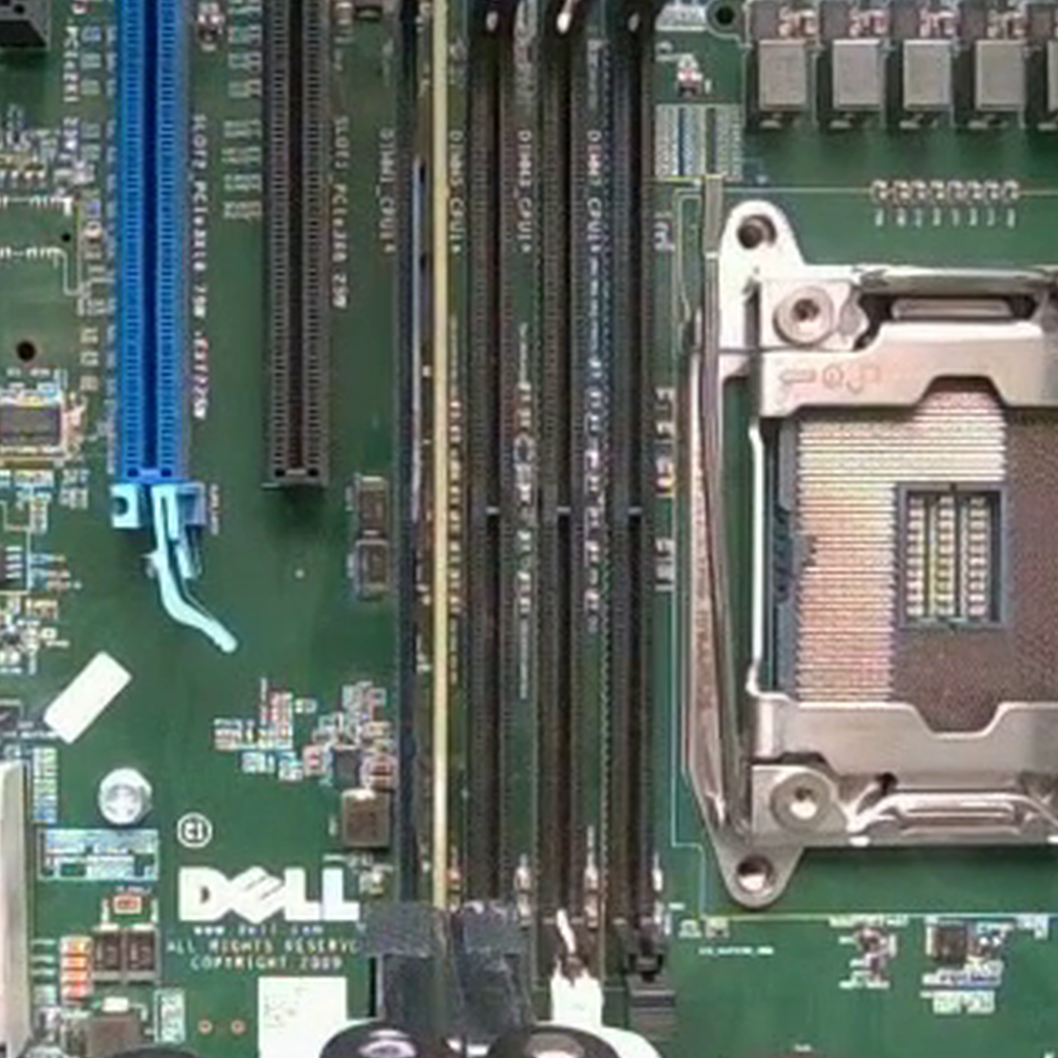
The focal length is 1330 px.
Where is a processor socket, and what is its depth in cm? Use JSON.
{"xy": [948, 488], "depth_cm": 19.1}
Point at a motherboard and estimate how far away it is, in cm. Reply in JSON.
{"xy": [418, 314], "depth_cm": 19.2}
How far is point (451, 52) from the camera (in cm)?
19.0
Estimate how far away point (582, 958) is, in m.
0.19
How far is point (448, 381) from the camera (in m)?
0.19
